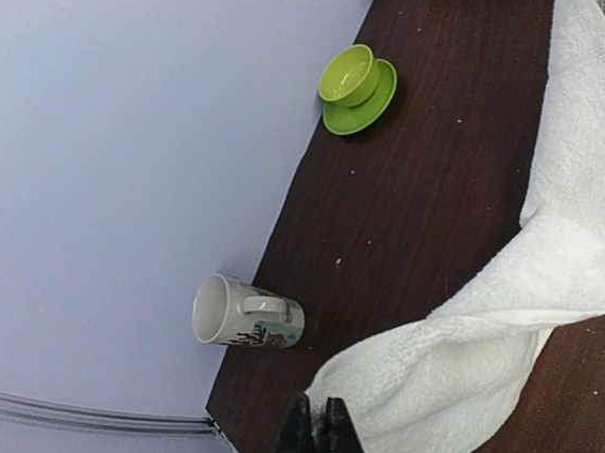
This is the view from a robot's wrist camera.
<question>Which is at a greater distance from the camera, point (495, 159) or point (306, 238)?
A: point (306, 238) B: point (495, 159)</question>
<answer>A: point (306, 238)</answer>
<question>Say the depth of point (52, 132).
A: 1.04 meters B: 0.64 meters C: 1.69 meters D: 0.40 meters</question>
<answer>D: 0.40 meters</answer>
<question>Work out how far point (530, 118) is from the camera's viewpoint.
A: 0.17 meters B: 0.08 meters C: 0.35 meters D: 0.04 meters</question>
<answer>C: 0.35 meters</answer>
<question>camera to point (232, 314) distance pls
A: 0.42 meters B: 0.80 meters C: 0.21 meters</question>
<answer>A: 0.42 meters</answer>
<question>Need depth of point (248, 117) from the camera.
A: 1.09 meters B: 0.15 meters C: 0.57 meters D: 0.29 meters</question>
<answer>C: 0.57 meters</answer>
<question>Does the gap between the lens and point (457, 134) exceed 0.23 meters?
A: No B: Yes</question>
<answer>B: Yes</answer>
